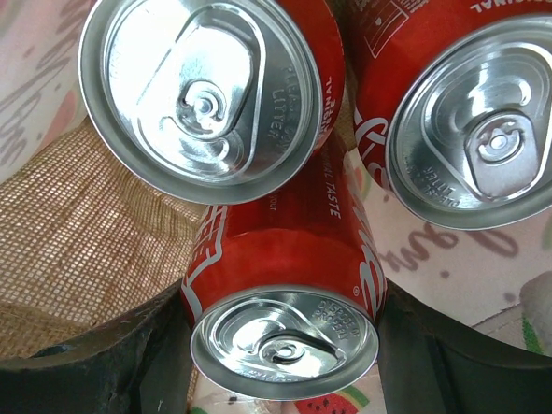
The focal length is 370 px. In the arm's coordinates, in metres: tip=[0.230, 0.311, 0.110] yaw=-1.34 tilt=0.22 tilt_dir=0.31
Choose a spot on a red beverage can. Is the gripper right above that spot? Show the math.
Red beverage can: pixel (285, 280)
Going straight down, the gripper lands at: (289, 277)
Gap right in the picture ≈ 0.000 m
Gap up in the picture ≈ 0.042 m
Picture right, in the arm's axes = (cos(yaw), sin(yaw)) = (cos(-1.34), sin(-1.34)) = (0.229, -0.973)
Picture up, in the arm's axes = (-sin(yaw), cos(yaw)) = (0.973, 0.229)
Move = gap right × picture right + gap up × picture up = 0.000 × (0.229, -0.973) + 0.042 × (0.973, 0.229) = (0.041, 0.010) m
Goal = tip + move = (0.230, 0.311) + (0.041, 0.010) = (0.271, 0.321) m
Length of the move = √(0.041² + 0.010²) = 0.042 m
Lined up (within 0.02 m)? 0.042 ≥ 0.02, so no
